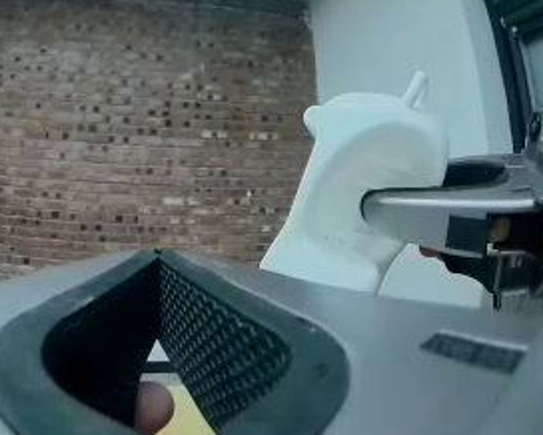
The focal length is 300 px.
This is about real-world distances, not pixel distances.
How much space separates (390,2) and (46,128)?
2019 millimetres

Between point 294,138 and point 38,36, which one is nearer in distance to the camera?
point 38,36

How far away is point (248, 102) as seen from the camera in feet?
6.050

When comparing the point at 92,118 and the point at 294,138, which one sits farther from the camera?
the point at 294,138

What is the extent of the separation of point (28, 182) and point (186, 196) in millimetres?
927

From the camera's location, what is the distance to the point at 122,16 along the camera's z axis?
137.7cm

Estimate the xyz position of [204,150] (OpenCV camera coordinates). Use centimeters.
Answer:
(-38.4, -38.6, 175.9)

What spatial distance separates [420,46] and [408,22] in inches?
5.79

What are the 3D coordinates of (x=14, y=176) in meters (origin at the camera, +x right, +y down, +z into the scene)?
(-1.378, -0.124, 1.273)

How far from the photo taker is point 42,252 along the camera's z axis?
1.427m

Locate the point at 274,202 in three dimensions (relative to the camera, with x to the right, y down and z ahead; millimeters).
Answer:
(20, -93, 2021)

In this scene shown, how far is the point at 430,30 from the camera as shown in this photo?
122.7 cm

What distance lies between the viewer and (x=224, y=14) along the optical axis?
5.514 feet

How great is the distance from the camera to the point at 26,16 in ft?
3.578

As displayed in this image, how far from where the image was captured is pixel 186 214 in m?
1.772

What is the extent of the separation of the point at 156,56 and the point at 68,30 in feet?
1.924

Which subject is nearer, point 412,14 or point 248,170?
point 412,14

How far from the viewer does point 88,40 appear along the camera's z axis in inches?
51.67

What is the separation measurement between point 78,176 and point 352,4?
76.22 inches

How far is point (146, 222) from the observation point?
1.671 meters

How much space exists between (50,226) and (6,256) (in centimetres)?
32.8
